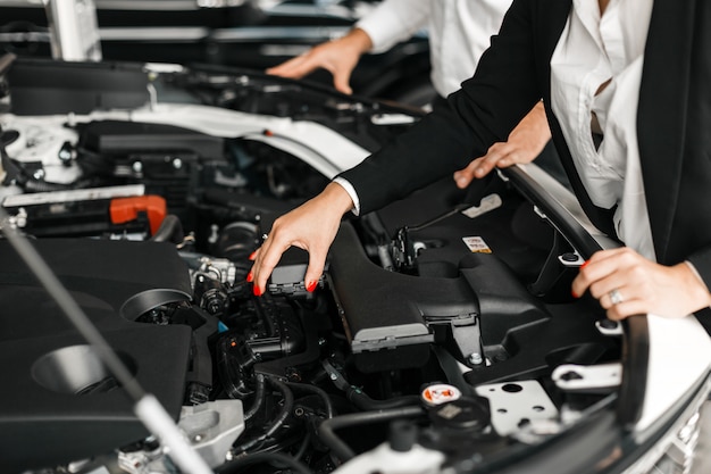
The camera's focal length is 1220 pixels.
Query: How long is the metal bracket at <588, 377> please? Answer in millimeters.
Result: 70 millimeters
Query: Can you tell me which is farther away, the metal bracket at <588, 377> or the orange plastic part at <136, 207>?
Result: The orange plastic part
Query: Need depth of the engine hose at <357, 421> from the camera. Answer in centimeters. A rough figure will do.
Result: 127 centimeters
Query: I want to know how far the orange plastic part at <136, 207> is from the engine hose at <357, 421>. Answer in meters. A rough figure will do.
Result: 0.63 meters
